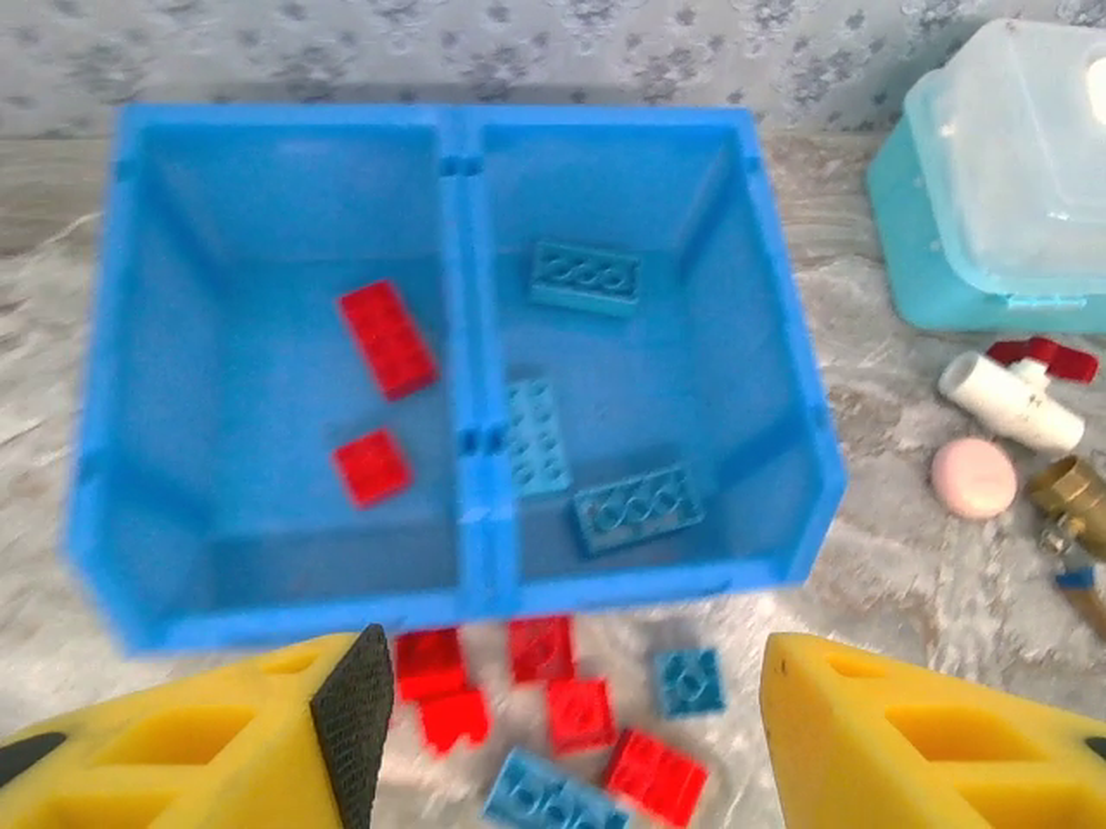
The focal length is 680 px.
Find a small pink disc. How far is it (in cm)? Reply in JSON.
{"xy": [973, 475], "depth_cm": 40.0}
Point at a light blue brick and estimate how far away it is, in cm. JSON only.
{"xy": [597, 280], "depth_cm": 41.2}
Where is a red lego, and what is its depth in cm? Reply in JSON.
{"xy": [374, 470], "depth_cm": 35.3}
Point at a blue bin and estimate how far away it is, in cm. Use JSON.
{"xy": [220, 536], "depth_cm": 34.9}
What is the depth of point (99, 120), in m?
0.430
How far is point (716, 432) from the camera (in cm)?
39.5
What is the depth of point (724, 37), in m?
0.435
